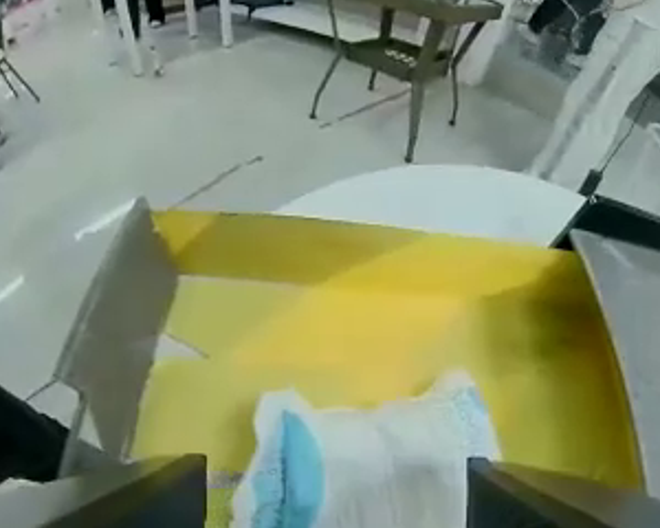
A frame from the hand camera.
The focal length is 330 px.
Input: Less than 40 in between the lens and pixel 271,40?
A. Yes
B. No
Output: B. No
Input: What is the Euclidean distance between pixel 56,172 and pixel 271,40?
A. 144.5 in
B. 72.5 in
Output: B. 72.5 in
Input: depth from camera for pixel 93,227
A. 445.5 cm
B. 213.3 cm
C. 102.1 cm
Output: C. 102.1 cm
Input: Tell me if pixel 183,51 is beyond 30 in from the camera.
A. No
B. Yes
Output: B. Yes
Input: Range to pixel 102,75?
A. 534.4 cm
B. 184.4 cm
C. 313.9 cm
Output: B. 184.4 cm
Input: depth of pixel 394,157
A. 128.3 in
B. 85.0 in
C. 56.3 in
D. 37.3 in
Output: C. 56.3 in
